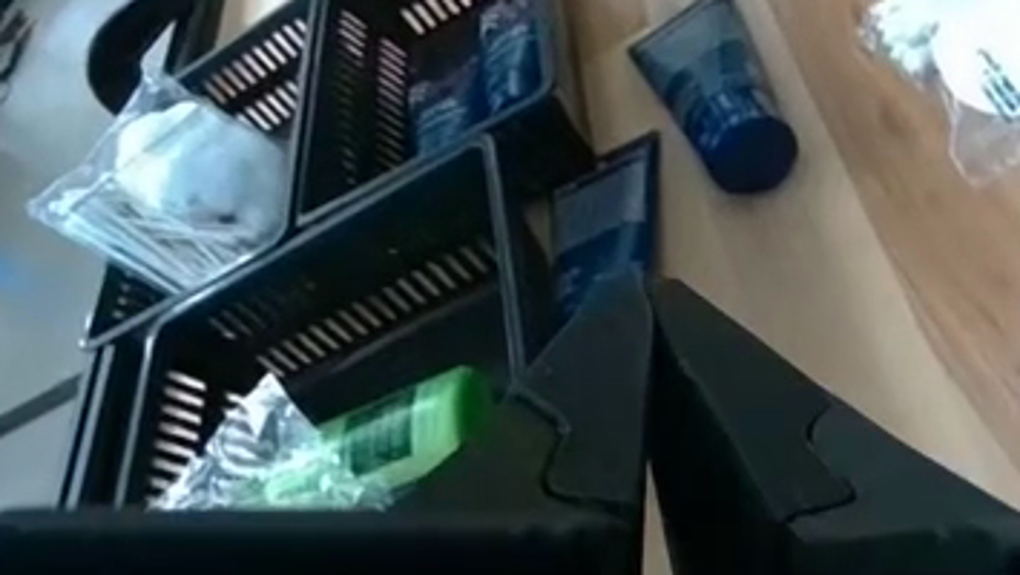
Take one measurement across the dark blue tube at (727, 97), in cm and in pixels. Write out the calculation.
True size ≈ 3.1 cm
Opposite edges: (682, 129), (763, 74)
Size in the image = √((763 - 682)² + (129 - 74)²) = 98 px
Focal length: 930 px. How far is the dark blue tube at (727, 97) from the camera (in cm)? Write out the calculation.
Depth = focal length × true size / size in the image = 930 × 3.1 / 98 = 29.4 cm
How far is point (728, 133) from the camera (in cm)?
28.4
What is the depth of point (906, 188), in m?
0.27
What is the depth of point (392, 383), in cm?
33.7
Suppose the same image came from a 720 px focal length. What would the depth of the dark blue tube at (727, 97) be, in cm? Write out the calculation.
Depth = focal length × true size / size in the image = 720 × 3.1 / 98 = 22.8 cm
